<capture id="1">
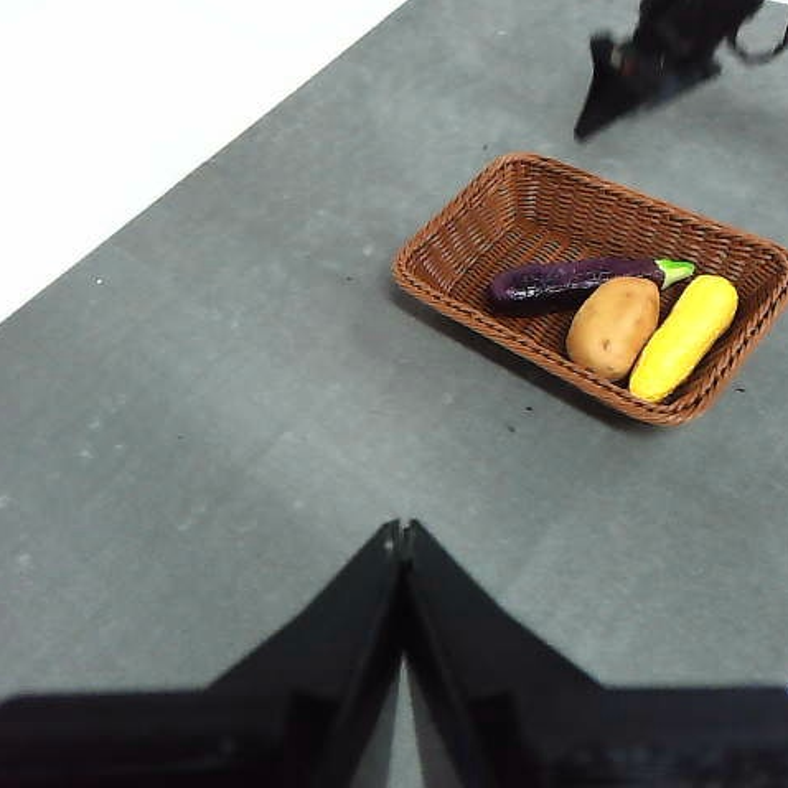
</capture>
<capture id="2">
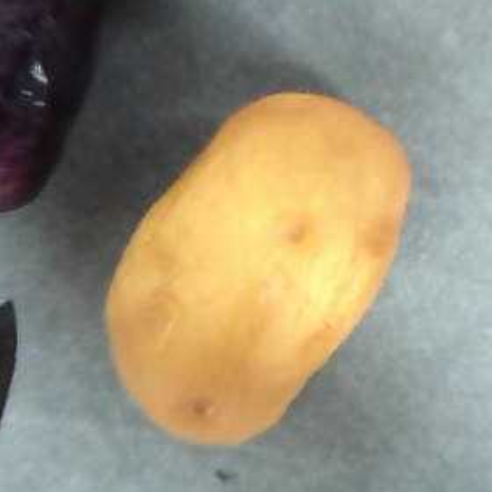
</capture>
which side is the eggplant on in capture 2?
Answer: Left.
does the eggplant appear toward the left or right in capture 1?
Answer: Right.
